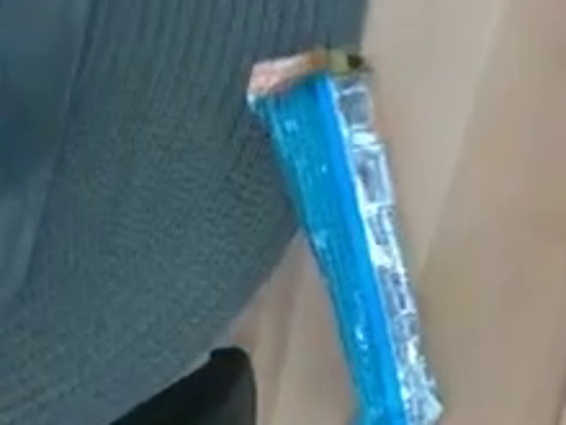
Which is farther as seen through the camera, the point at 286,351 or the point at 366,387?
the point at 286,351

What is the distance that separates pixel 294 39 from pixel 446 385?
0.119 metres

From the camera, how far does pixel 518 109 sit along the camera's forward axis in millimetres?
258

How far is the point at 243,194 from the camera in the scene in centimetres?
26.7

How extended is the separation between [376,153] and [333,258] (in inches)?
1.34

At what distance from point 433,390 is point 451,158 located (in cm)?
7.2

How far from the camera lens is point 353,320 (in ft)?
0.797

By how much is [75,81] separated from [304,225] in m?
0.086

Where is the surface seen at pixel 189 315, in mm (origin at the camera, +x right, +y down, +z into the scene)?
(-29, 33, 270)

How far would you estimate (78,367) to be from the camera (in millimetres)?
274

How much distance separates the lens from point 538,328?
0.845ft

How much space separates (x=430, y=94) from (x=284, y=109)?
0.047 m

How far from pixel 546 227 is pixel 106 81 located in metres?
0.146

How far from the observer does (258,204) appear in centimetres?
26.7

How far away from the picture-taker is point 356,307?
0.243m

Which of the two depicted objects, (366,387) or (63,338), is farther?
(63,338)

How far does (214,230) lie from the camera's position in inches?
10.57

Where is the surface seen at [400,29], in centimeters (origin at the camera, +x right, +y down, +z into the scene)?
(3.7, -5.7, 26.2)

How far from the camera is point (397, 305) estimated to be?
0.796ft

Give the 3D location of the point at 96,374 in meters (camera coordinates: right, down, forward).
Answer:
(-0.058, 0.052, 0.273)
